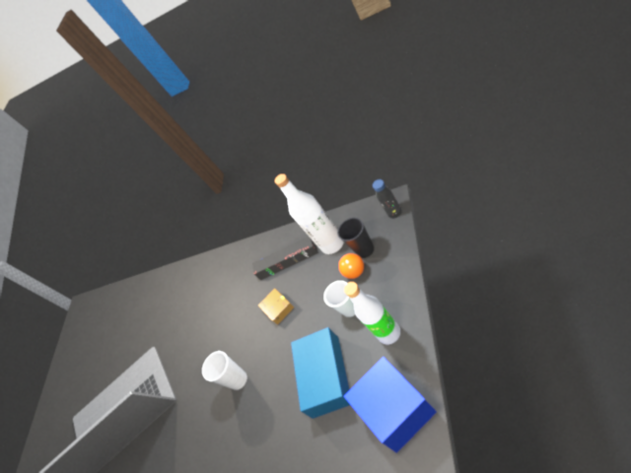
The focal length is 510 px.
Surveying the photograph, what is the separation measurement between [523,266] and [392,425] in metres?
1.203

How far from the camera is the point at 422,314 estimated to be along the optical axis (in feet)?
4.011

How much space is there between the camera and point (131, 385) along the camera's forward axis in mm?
1523

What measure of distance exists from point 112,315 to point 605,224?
6.042 feet

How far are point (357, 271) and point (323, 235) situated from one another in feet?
0.472

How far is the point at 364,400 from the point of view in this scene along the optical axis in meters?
1.077

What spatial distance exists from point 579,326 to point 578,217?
0.464 metres

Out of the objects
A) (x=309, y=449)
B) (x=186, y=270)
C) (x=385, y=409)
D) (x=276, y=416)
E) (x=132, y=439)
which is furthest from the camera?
(x=186, y=270)

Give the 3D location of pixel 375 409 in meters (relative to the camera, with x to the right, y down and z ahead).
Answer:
(0.124, 0.359, 1.055)

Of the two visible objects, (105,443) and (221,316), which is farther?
(221,316)

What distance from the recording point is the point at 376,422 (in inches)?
40.92

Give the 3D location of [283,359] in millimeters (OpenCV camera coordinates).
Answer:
(-84, 322, 1338)

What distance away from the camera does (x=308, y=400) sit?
1168 millimetres

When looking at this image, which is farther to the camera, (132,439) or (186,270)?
(186,270)

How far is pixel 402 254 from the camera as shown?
134.5cm

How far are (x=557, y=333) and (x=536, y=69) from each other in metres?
1.405

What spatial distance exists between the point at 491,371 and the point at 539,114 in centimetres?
125.1

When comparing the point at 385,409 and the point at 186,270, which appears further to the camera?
the point at 186,270

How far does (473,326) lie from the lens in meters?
1.951

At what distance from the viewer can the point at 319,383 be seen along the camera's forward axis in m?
1.177

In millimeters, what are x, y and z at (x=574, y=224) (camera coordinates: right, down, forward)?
(1012, -48, 1992)

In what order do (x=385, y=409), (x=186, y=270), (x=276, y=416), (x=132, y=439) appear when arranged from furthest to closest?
(x=186, y=270), (x=132, y=439), (x=276, y=416), (x=385, y=409)

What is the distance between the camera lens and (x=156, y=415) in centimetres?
140.6
